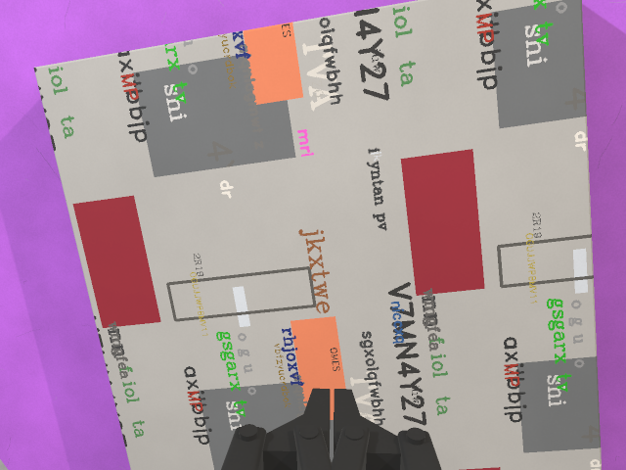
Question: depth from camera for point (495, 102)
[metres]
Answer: roughly 0.221 metres

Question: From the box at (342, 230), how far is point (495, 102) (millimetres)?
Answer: roughly 81 millimetres

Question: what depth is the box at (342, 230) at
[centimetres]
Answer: roughly 23.9 centimetres

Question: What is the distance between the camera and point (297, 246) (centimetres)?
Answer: roughly 24.3 centimetres

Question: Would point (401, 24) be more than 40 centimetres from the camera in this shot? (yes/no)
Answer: no

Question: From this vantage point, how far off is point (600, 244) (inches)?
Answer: roughly 10.1 inches

